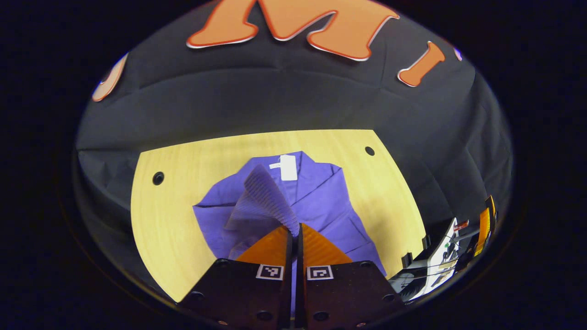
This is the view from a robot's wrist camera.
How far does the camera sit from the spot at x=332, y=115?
I'd say 51.5 cm.

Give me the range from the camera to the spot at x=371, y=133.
Estimated at 69.3 cm.

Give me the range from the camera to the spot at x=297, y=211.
It's about 38.5 cm away.

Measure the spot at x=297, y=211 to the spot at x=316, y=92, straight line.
Roughly 39.8 cm in a straight line.

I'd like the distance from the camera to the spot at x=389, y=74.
Estimated at 30.4 cm.

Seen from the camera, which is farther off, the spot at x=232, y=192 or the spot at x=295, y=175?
the spot at x=295, y=175

